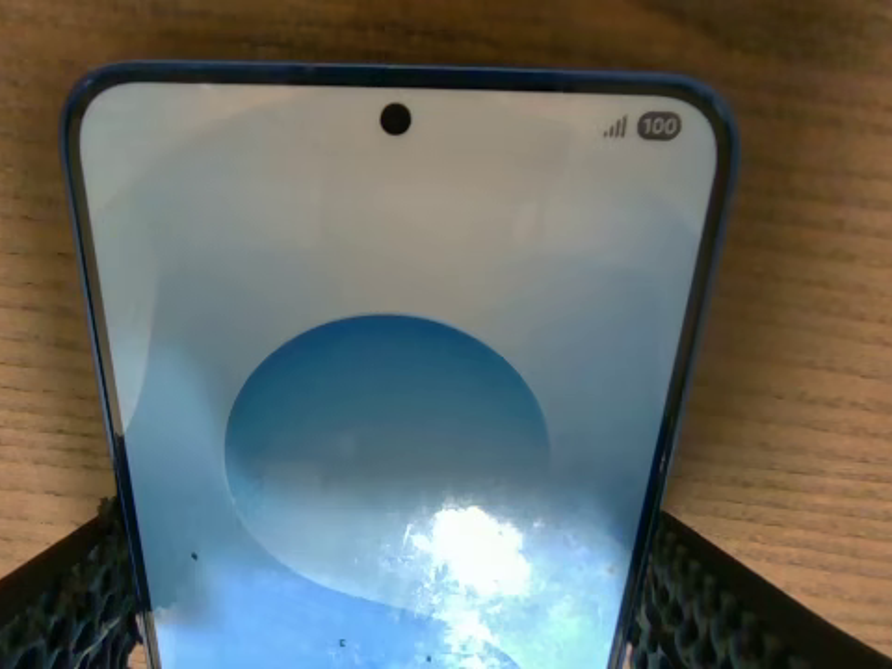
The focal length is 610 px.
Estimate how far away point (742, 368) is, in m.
0.09
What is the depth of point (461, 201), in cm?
6.7
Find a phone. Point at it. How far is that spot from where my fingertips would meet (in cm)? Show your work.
Where the fingertips would meet: at (383, 548), depth ≈ 9.5 cm
Phone: at (398, 248), depth ≈ 6.9 cm
Forward = object depth - fingertip depth = 6.9 - 9.5 = -2.6 cm
Right of the fingertips ≈ 0.2 cm
Down from the fingertips ≈ -4.4 cm
Straight-line distance = sqrt(forward^2 + right^2 + down^2) = sqrt((-2.6)^2 + 0.2^2 + (-4.4)^2) = 5.1 cm
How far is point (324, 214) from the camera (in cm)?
6.8
